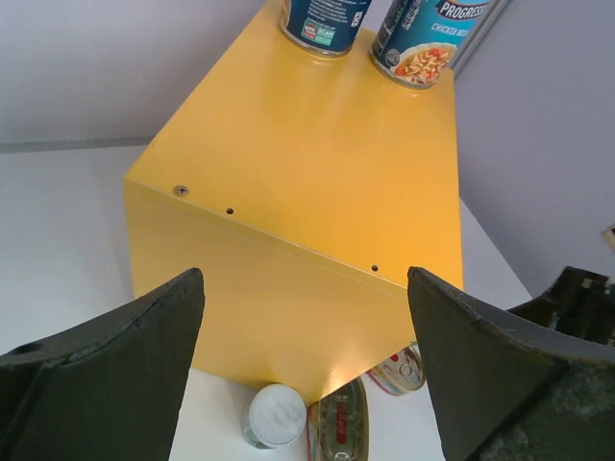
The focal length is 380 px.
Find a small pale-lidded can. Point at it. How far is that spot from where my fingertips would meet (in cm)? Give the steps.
Where the fingertips would meet: at (304, 278), depth: about 14.9 cm
Small pale-lidded can: at (274, 418), depth: about 43.6 cm
Forward = object depth - fingertip depth = 43.6 - 14.9 = 28.7 cm
Right of the fingertips: about -4.0 cm
Down from the fingertips: about 20.1 cm
Total distance = sqrt(forward^2 + right^2 + down^2) = sqrt(28.7^2 + (-4.0)^2 + 20.1^2) = 35.3 cm
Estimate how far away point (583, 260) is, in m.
0.743
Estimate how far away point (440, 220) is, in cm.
29.9
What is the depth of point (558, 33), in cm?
71.0
